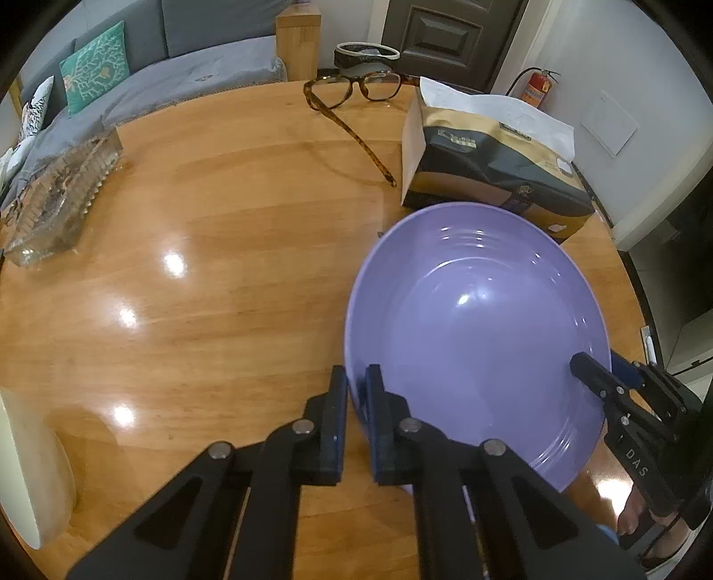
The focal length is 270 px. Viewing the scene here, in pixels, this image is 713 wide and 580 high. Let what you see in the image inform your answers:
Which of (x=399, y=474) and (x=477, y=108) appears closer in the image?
(x=399, y=474)

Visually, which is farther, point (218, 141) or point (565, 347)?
point (218, 141)

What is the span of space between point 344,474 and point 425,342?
85mm

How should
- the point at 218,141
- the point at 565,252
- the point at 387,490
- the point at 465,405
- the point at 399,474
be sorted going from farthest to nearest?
the point at 218,141
the point at 565,252
the point at 465,405
the point at 387,490
the point at 399,474

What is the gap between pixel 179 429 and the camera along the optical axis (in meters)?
0.12

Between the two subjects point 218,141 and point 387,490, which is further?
point 218,141

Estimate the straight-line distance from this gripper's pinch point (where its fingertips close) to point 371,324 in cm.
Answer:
2.6

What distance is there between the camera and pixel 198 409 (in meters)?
0.12

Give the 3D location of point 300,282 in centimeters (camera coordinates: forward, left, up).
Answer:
(16.0, 3.3, 1.2)

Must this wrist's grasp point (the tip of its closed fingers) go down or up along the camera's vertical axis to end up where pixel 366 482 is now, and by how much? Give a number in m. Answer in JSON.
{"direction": "down", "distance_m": 0.059}

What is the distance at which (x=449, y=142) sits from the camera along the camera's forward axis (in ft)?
0.46

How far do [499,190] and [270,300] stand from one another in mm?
162

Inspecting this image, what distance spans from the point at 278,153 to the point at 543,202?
217 mm

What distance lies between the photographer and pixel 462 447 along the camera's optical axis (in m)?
0.07

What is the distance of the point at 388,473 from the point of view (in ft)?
0.21

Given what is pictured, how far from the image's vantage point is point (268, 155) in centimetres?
20.4

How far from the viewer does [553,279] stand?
165 mm

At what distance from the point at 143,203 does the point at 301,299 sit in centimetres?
17.6

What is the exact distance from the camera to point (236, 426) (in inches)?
4.85

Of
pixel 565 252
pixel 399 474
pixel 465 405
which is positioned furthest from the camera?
pixel 565 252

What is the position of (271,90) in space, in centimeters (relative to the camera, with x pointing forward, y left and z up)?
(26.0, 10.8, 27.2)

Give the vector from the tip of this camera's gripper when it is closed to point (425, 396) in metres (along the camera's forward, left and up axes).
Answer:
(0.008, -0.038, -0.016)

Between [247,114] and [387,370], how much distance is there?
11.49 inches

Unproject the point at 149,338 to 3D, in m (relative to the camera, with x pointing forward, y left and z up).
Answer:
(0.133, 0.128, -0.023)

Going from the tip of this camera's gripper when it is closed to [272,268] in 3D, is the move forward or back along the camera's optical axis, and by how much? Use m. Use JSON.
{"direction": "forward", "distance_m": 0.031}

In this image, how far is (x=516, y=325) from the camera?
159 mm

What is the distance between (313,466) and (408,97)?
38.6cm
